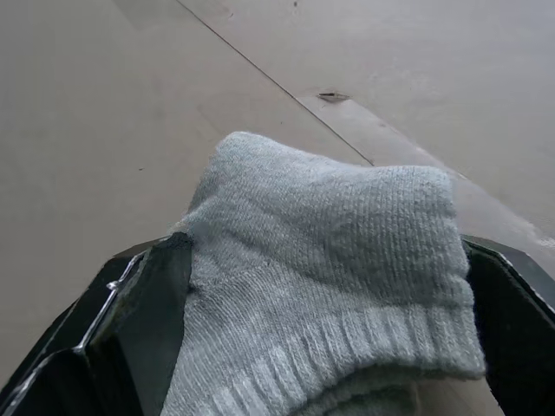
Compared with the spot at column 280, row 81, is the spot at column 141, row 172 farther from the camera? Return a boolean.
false

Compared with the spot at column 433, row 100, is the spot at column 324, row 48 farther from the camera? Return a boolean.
true

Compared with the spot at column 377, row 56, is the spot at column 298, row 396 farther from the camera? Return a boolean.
false

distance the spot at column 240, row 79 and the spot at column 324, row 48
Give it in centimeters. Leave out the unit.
5.4

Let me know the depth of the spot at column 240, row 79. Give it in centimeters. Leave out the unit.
18.5

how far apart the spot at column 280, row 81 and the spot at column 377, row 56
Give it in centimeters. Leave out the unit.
5.6

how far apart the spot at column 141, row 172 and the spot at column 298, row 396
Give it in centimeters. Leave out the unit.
11.6

